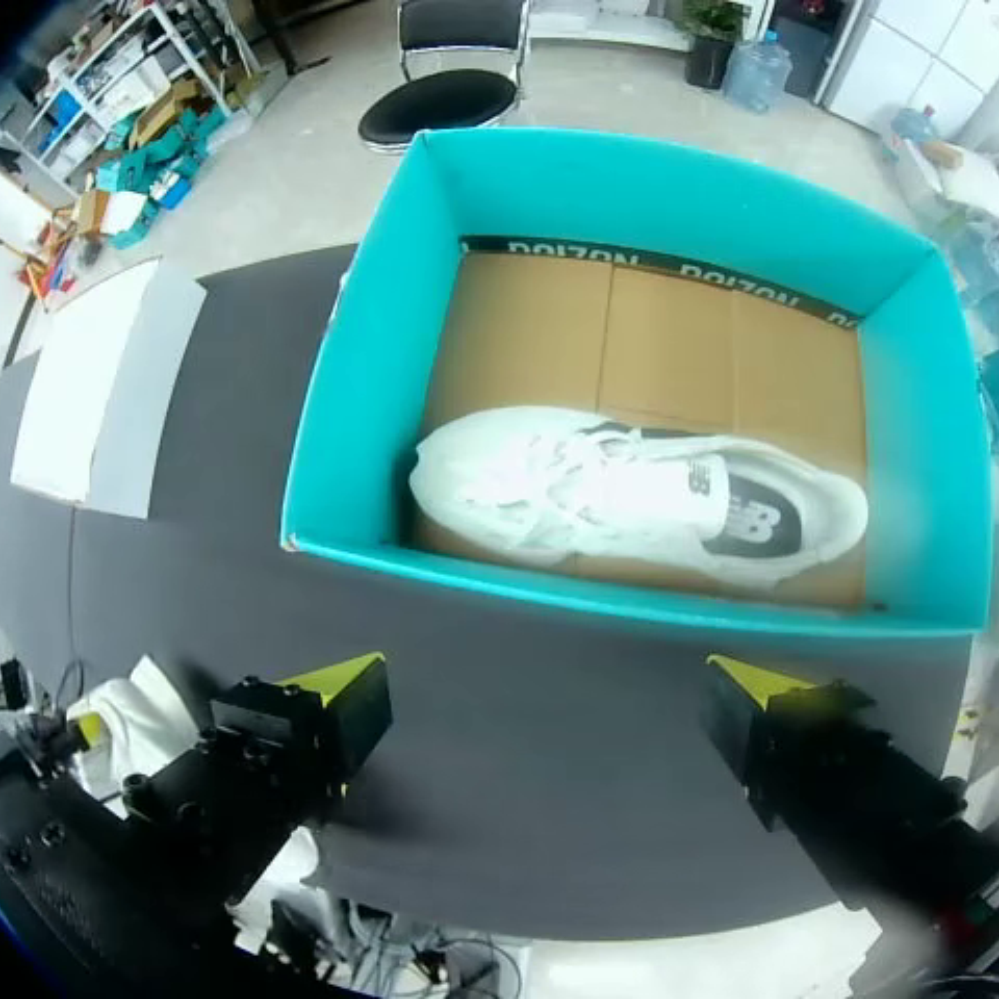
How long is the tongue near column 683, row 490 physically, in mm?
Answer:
about 76 millimetres
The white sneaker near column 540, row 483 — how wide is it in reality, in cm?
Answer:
about 7 centimetres
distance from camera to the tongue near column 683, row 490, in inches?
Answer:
about 9 inches
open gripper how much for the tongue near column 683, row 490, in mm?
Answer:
about 36 millimetres
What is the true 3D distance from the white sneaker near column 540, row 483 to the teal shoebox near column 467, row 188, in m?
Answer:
about 0.24 metres
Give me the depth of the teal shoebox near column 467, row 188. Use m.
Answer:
about 0.27 metres
